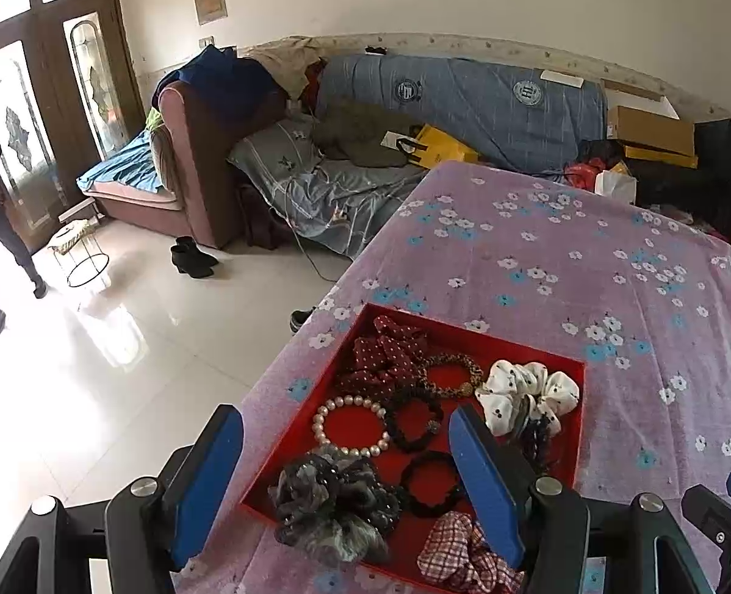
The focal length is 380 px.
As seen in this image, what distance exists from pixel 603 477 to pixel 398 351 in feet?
0.764

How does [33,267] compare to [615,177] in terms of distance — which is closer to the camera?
[615,177]

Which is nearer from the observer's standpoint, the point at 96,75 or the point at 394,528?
the point at 394,528

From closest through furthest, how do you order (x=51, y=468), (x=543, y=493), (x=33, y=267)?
(x=543, y=493)
(x=51, y=468)
(x=33, y=267)

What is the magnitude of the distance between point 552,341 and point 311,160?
1.495 m

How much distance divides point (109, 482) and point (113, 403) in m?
0.358

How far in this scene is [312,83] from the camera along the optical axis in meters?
1.809

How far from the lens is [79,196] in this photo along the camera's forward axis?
2546 millimetres

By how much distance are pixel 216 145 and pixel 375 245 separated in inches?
55.46

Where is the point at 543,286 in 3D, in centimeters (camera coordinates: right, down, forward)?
(23.4, -1.5, 45.3)

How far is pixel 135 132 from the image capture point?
9.366 feet

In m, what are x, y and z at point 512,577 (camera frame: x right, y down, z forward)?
(0.105, 0.191, 0.191)

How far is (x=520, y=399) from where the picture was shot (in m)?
0.306

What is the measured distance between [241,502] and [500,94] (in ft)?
5.659

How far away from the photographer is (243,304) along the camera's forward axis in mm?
1595

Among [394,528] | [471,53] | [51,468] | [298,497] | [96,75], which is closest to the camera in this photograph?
[298,497]

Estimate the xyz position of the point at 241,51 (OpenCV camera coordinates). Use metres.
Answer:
(-0.621, -1.280, 1.564)

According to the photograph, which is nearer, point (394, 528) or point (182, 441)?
point (394, 528)

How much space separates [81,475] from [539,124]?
7.585 feet

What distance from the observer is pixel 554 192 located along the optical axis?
0.639 metres

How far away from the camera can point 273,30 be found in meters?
1.933

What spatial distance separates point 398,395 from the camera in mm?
322

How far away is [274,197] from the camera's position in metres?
1.574
